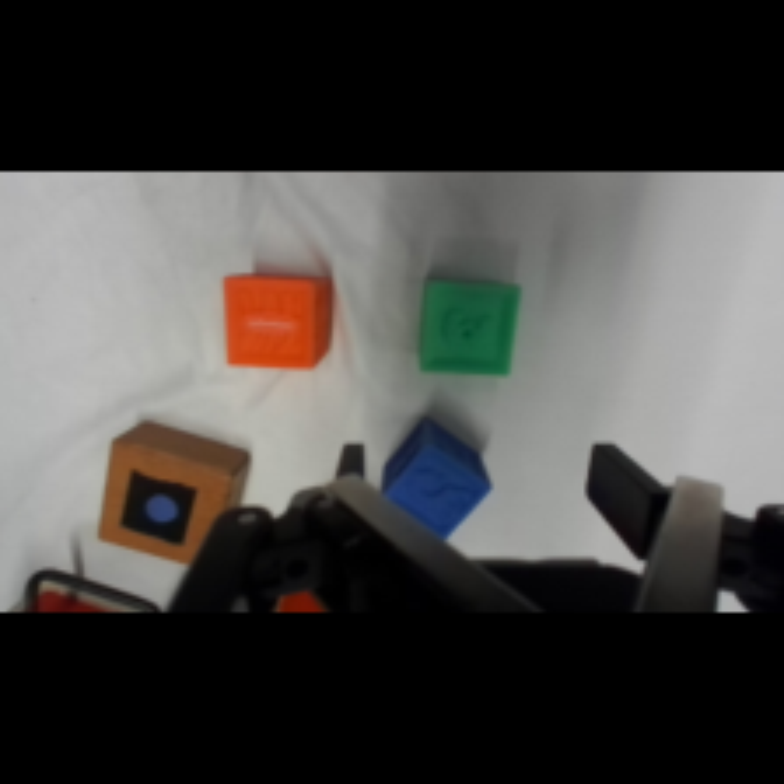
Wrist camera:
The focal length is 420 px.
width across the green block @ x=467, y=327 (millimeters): 55
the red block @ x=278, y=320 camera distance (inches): 10.1
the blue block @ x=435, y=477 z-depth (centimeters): 28.4
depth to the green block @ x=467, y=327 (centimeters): 25.8
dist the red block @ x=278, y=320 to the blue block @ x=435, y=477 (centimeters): 14.3
